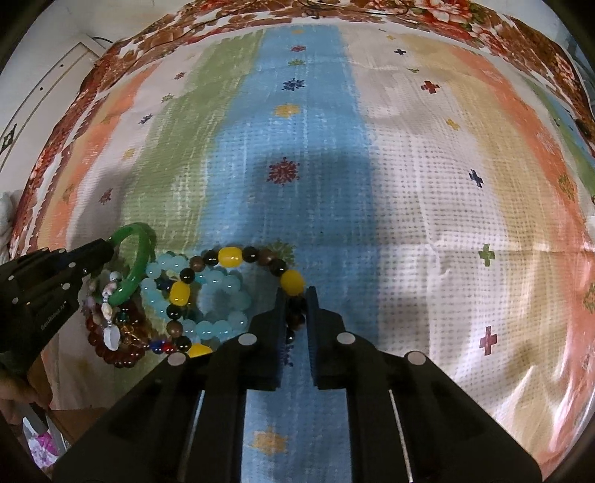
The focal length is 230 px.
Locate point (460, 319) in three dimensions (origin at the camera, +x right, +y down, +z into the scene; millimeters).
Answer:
(99, 48, 106)

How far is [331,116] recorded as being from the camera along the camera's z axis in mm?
162

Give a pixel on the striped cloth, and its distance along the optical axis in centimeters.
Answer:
[409, 186], 13.5 centimeters

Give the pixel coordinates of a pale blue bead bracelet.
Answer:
(219, 293)

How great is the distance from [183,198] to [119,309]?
0.100m

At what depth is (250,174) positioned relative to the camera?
0.510 feet

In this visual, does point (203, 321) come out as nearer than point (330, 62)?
Yes

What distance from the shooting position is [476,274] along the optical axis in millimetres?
113

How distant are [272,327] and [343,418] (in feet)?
0.245

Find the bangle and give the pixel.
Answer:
(139,259)

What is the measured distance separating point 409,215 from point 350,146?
6.3cm

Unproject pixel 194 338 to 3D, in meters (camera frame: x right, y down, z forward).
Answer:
(-0.063, 0.060, 0.121)

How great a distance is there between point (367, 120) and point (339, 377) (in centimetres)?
17.2

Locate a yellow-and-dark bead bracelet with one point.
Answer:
(232, 257)

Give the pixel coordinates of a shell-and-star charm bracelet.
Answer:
(109,316)

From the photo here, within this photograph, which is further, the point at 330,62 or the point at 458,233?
the point at 330,62

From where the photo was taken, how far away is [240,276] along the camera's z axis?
134 mm

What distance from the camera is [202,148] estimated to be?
0.563 feet

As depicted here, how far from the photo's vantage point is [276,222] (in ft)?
0.463

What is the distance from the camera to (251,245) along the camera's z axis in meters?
0.139

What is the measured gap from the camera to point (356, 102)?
168 millimetres

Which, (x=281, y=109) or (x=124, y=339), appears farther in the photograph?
(x=281, y=109)
